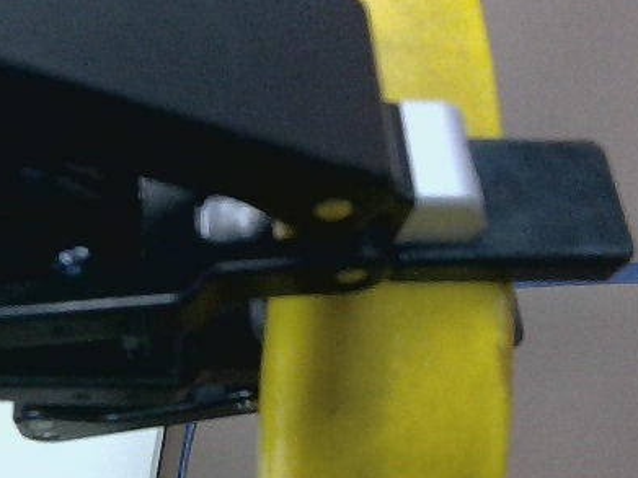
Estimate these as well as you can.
The estimated depth of the surface at <31, 92> from the camera is 7 cm.
The estimated depth of the surface at <371, 441> from the camera is 11 cm.
The estimated depth of the surface at <239, 354> from the camera is 13 cm.
The estimated depth of the surface at <64, 426> from the camera is 16 cm.
